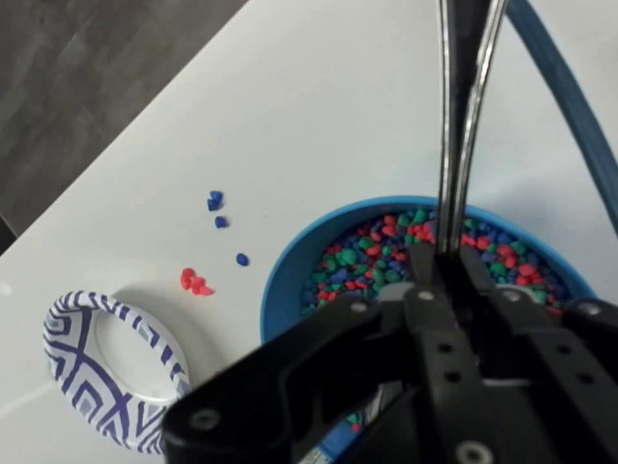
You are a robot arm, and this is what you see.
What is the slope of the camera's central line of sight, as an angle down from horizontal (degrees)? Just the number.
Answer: 55
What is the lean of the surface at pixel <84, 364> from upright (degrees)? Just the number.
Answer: 24
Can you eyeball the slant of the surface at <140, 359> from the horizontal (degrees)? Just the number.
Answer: 7
